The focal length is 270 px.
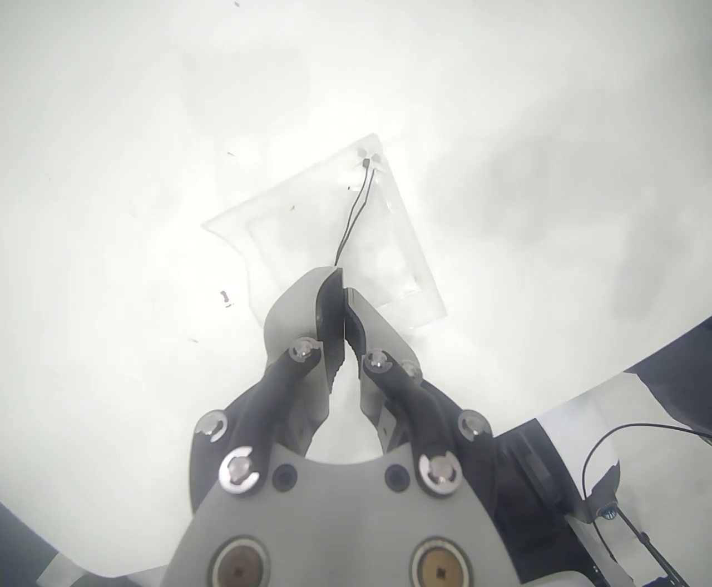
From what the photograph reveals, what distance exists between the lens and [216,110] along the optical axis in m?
0.148

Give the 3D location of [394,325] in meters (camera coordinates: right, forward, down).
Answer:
(0.033, 0.181, 0.021)

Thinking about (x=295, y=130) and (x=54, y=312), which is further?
(x=54, y=312)

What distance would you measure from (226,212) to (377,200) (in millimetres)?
95

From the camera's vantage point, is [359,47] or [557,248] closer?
[359,47]

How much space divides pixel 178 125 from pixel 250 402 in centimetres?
16.8

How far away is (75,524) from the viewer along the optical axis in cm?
27.6

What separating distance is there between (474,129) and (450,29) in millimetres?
53

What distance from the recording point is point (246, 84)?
143 mm

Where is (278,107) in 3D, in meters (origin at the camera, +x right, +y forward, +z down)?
(-0.038, 0.146, -0.105)

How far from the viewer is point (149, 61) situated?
141 mm

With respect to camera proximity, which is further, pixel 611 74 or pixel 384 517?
pixel 611 74

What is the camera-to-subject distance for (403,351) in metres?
0.098

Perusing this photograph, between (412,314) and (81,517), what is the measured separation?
0.439m

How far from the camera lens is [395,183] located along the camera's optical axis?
0.509 ft

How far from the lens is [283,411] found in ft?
0.241

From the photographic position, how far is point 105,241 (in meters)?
0.175

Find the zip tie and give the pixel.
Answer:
(356,214)
